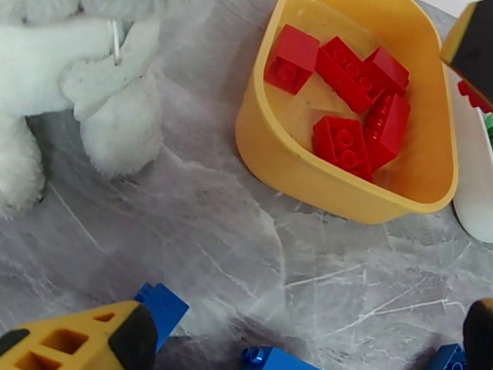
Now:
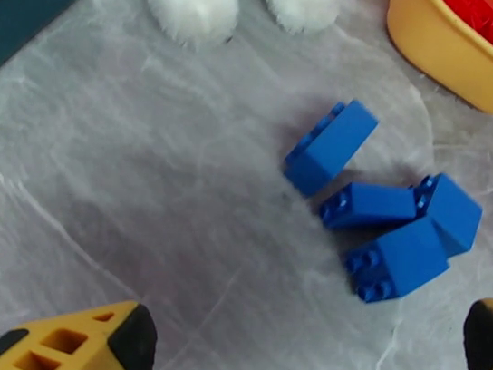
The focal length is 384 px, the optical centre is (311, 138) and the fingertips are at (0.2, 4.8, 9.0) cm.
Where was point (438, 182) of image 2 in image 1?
[268, 357]
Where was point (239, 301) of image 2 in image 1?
out of view
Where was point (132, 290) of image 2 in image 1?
out of view
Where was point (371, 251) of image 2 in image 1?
out of view
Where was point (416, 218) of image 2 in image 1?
out of view
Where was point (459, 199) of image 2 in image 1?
out of view
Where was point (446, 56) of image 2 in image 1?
[298, 182]
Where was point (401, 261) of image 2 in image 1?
out of view
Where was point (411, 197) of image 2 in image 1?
out of view
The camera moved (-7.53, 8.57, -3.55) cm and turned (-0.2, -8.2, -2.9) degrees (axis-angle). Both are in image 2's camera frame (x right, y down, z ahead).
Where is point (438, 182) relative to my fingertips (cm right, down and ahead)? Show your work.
Match in image 1: (268, 357)
Lens distortion: too large to triangulate
Estimated depth ≈ 20.5 cm
Right of the camera ≈ 7.1 cm
Down from the camera ≈ 2.4 cm
Offset = (right, down, depth) − fingertips = (7.1, 2.4, 20.5) − (0.2, 4.8, 9.0) = (6.9, -2.4, 11.5) cm
Between the fingers? no
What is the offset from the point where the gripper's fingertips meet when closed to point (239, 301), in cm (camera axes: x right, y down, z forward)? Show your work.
Match in image 1: out of view, so can't triangulate
Estimated depth ≈ 16.3 cm
Right of the camera ≈ -3.3 cm
Down from the camera ≈ 7.5 cm
Offset = (right, down, depth) − fingertips = (-3.3, 7.5, 16.3) − (0.2, 4.8, 9.0) = (-3.5, 2.7, 7.3) cm
Between the fingers? no
